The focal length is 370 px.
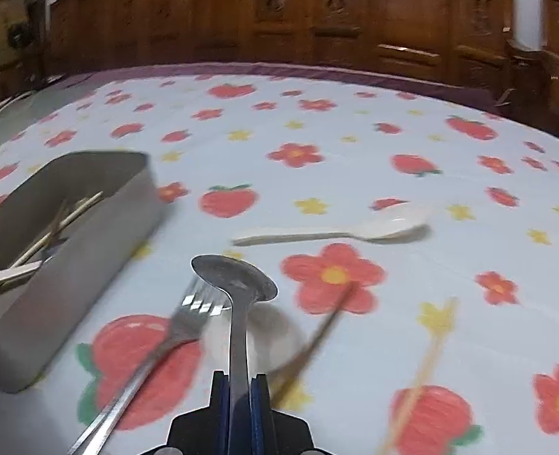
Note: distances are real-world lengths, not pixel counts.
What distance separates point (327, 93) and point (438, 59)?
29.17 inches

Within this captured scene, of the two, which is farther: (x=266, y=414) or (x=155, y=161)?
(x=155, y=161)

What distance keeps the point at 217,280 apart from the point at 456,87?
116.1 cm

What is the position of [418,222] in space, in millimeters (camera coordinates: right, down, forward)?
(107, -7, 273)

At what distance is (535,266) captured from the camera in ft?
0.84

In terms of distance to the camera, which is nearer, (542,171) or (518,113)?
(542,171)

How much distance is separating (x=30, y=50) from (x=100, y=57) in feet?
1.48

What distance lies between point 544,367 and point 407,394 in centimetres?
10.4

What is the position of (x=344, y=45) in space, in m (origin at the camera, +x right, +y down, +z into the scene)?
(0.230, -0.625, 1.159)

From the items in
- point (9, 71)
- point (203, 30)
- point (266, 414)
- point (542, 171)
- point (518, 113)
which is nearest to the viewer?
point (266, 414)

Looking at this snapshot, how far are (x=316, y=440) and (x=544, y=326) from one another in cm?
18.1

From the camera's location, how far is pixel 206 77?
69.3 centimetres

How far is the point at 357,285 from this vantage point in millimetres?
242

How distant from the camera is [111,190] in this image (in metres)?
0.33

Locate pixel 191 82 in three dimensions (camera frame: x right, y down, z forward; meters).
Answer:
(-0.163, -0.289, 0.678)

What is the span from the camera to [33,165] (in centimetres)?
44.2

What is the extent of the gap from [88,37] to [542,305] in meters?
1.98

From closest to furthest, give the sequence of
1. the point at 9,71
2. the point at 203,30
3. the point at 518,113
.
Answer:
the point at 518,113 → the point at 203,30 → the point at 9,71

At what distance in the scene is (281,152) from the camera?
39.9 cm

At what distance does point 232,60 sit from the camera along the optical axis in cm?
132.1

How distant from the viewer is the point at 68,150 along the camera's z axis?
0.47m

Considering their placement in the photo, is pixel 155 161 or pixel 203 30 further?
pixel 203 30

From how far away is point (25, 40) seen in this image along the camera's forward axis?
4.486ft
